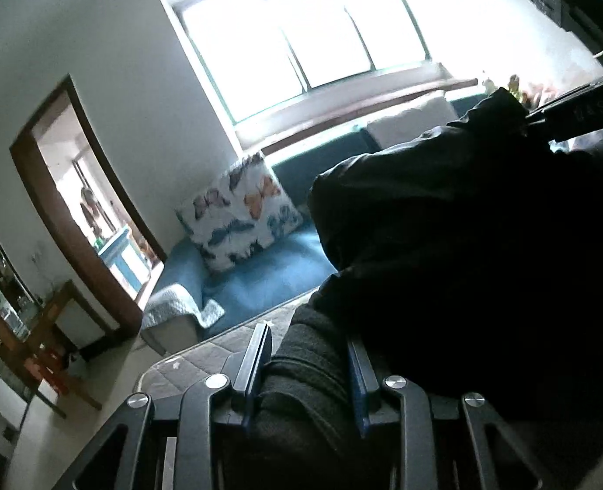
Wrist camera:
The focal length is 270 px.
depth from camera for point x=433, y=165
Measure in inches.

5.3 in

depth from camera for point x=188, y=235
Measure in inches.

62.2 in

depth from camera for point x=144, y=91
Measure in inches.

49.9 in

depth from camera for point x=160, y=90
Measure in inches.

50.9 in

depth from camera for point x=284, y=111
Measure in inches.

78.3 in

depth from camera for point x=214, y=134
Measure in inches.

58.2 in

